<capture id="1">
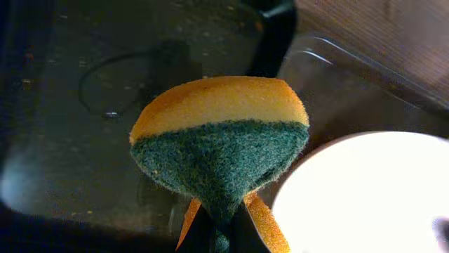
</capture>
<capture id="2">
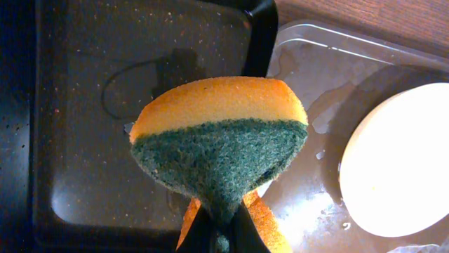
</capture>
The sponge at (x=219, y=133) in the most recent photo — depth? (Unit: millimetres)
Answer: The sponge at (x=219, y=133) in the most recent photo appears at a camera distance of 70 mm.
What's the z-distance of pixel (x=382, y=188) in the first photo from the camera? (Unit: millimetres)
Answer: The camera is separated from pixel (x=382, y=188) in the first photo by 229 mm.
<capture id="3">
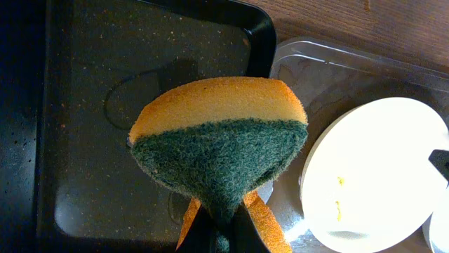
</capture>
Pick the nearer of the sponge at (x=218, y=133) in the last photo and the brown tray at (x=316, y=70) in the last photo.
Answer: The sponge at (x=218, y=133) in the last photo and the brown tray at (x=316, y=70) in the last photo differ in depth, and the closer of them is the sponge.
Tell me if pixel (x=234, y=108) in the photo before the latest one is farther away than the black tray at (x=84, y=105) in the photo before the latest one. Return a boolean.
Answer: false
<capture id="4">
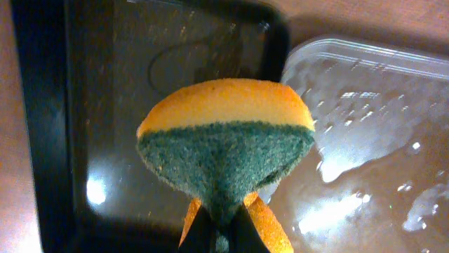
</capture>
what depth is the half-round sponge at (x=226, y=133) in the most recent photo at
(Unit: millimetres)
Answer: The half-round sponge at (x=226, y=133) in the most recent photo lies at roughly 72 mm from the camera.
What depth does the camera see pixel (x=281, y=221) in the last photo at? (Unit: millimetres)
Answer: Seen from the camera, pixel (x=281, y=221) in the last photo lies at a depth of 260 mm.
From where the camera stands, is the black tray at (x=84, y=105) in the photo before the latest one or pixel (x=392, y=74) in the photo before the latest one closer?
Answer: Of the black tray at (x=84, y=105) in the photo before the latest one and pixel (x=392, y=74) in the photo before the latest one, the camera is closer to the black tray at (x=84, y=105) in the photo before the latest one.
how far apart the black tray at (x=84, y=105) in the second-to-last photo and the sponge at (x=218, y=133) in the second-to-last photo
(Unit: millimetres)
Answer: Measured in 3D, the distance from the black tray at (x=84, y=105) in the second-to-last photo to the sponge at (x=218, y=133) in the second-to-last photo is 180 mm.
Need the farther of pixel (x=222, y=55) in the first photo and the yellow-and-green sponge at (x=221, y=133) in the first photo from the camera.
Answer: For pixel (x=222, y=55) in the first photo versus the yellow-and-green sponge at (x=221, y=133) in the first photo, the deeper object is pixel (x=222, y=55) in the first photo.
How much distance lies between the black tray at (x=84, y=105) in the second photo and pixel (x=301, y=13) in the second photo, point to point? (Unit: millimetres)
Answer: The direct distance between the black tray at (x=84, y=105) in the second photo and pixel (x=301, y=13) in the second photo works out to 212 mm.
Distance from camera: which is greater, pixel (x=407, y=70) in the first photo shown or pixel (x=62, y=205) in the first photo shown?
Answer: Comparing how far pixel (x=407, y=70) in the first photo shown and pixel (x=62, y=205) in the first photo shown are from the camera, the farther is pixel (x=407, y=70) in the first photo shown.
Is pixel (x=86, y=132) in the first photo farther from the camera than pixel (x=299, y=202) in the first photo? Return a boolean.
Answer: false
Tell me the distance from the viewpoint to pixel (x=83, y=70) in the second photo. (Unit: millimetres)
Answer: Relative to the camera, pixel (x=83, y=70) in the second photo sits at a depth of 189 mm.
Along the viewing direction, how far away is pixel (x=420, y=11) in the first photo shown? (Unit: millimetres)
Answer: Pixel (x=420, y=11) in the first photo shown sits 219 mm from the camera.
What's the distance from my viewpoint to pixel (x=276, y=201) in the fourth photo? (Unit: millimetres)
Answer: The depth of pixel (x=276, y=201) in the fourth photo is 251 mm.
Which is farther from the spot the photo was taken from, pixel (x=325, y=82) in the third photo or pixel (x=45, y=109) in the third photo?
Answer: In terms of distance to the camera, between pixel (x=325, y=82) in the third photo and pixel (x=45, y=109) in the third photo the larger belongs to pixel (x=325, y=82) in the third photo.
